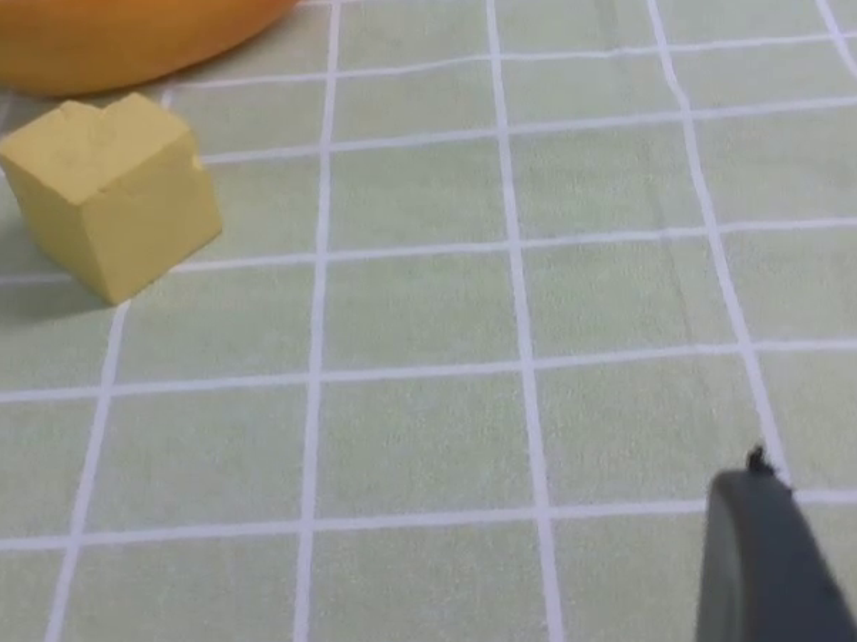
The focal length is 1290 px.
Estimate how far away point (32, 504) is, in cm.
27.9
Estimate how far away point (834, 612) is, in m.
0.089
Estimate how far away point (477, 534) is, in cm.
26.3
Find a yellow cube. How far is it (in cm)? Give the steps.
Position in the image: (103, 164)
Edge pixels: (65, 102), (163, 273)
Span in the image = sqrt((163 - 65)^2 + (273 - 102)^2) = 197 px
True span: about 4.9 cm
Depth = focal length * true span / span in the image = 1290 * 4.9 / 197 = 32.1 cm
